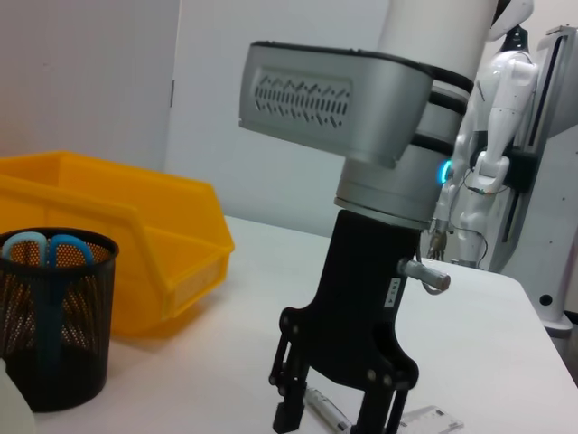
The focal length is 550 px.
Q: Any scissors in view?
A: yes
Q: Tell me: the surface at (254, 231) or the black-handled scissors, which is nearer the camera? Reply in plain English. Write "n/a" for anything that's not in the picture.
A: n/a
